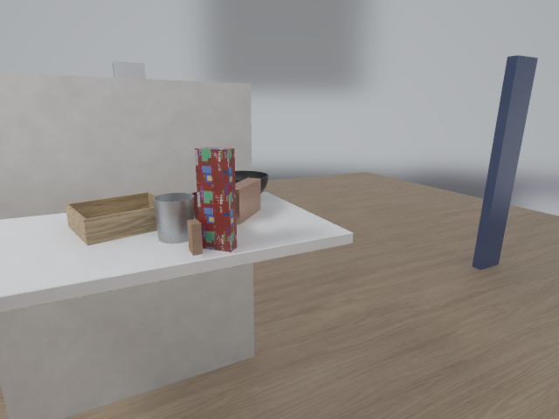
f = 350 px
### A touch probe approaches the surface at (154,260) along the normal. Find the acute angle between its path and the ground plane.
about 90°

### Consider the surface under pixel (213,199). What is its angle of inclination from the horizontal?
about 90°

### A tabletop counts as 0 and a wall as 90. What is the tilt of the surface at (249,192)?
about 90°

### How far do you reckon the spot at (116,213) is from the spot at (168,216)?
about 0.286 m

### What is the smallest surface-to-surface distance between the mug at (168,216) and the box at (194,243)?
about 0.051 m

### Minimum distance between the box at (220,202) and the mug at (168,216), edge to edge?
about 0.044 m

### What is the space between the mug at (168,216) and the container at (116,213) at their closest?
about 0.008 m

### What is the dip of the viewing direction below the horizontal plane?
about 16°

